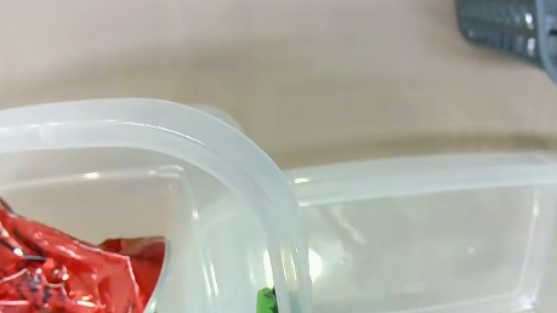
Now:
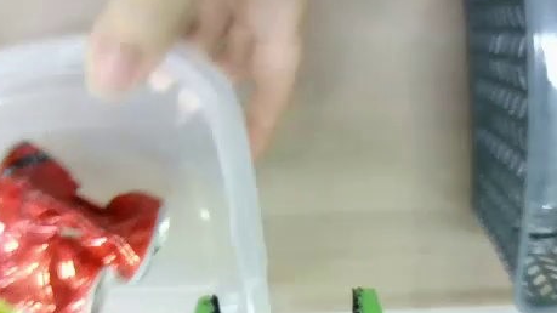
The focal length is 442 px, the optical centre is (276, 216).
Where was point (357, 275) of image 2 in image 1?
[334, 113]
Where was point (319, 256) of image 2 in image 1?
[286, 89]
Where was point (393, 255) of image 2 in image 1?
[376, 84]
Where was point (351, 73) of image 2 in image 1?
out of view
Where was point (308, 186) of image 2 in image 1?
out of view
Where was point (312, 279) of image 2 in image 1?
[279, 121]
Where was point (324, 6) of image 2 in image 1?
out of view
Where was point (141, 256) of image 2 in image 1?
moved
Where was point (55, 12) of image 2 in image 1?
out of view
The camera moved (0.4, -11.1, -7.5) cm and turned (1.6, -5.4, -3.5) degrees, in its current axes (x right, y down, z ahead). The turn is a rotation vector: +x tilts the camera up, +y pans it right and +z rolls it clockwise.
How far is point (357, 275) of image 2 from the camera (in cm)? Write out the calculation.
Same point in image 1: (334, 113)
Lens distortion: small
Corrected for the turn = (334, 113) rotated by (-1.6, 5.4, 3.5) degrees = (382, 129)
Disparity in y = 129 - 275 = -146 px
Pixels from centre = 129 - 216 = -87 px
Depth = (focal length * move down - pixels from centre * move ahead) / disparity = (442 * (-11.1) - (-87) * (-7.5)) / (-146) = (-4906.2 - 652.5) / (-146) = -5558.7 / (-146) = 38.1 cm
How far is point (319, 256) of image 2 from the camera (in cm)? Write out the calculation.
Same point in image 1: (286, 89)
Lens distortion: small
Corrected for the turn = (286, 89) rotated by (-1.6, 5.4, 3.5) degrees = (335, 103)
Disparity in y = 103 - 256 = -153 px
Pixels from centre = 103 - 216 = -113 px
Depth = (focal length * move down - pixels from centre * move ahead) / disparity = (442 * (-11.1) - (-113) * (-7.5)) / (-153) = (-4906.2 - 847.5) / (-153) = -5753.7 / (-153) = 37.6 cm
